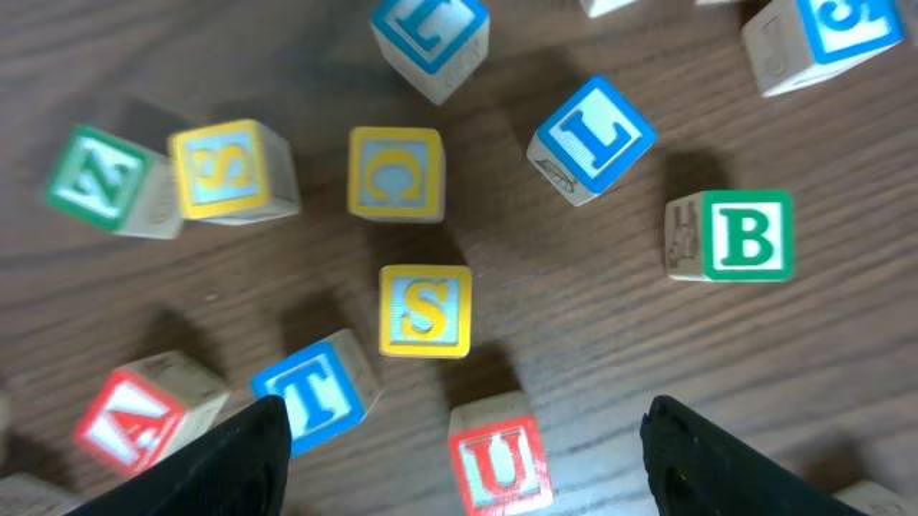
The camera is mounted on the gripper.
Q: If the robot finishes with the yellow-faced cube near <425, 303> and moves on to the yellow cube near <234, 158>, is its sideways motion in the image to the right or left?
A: Left.
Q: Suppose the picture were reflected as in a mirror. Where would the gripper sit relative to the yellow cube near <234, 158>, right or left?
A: Left.
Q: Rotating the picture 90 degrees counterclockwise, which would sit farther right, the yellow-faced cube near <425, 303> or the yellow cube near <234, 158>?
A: The yellow-faced cube.
